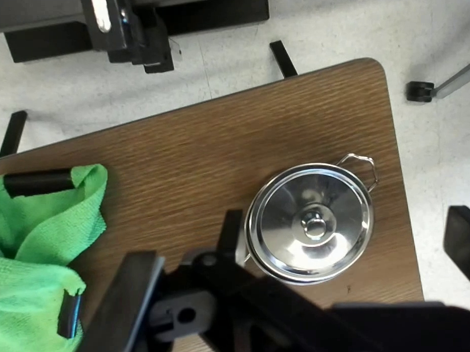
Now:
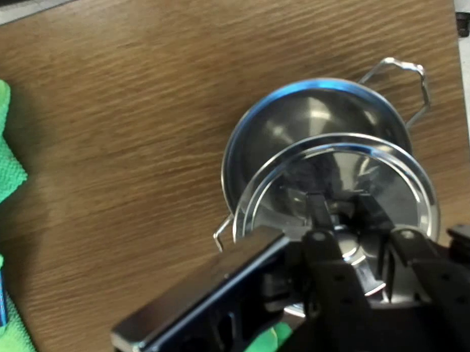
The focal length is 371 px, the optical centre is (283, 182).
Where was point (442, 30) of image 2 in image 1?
[387, 139]
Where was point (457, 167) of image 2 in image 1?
[400, 226]
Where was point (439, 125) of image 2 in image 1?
[387, 197]
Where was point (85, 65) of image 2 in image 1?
[155, 156]
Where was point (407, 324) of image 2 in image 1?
on the gripper
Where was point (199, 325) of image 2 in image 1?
on the gripper
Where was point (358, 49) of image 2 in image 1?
[333, 149]
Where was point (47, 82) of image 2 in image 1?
[128, 166]
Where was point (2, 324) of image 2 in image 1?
[71, 336]
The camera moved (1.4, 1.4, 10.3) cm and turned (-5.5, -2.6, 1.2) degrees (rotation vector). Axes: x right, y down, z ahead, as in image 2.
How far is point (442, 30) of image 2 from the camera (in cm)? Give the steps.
Match in image 1: (387, 139)
Lens distortion: small
Corrected for the turn = (387, 139) rotated by (5.5, 2.6, -1.2) degrees = (406, 99)
Disparity in y = 99 − 30 = 69 px
Pixels from centre = 99 − 182 = -83 px
Depth = (focal length × move down − pixels from centre × move ahead) / disparity = (371 × 1.4 − (-83) × 10.3) / 69 = (519.4 − (-854.9)) / 69 = 1374.3 / 69 = 19.9 cm
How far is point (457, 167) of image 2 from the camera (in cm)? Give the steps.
Match in image 1: (400, 226)
Lens distortion: small
Corrected for the turn = (400, 226) rotated by (5.5, 2.6, -1.2) degrees = (419, 188)
Disparity in x = 419 − 457 = -38 px
Pixels from centre = 419 − 283 = 136 px
Depth = (focal length × move right − pixels from centre × move ahead) / disparity = (371 × 1.4 − 136 × 10.3) / (-38) = (519.4 − 1400.8) / (-38) = -881.4 / (-38) = 23.2 cm
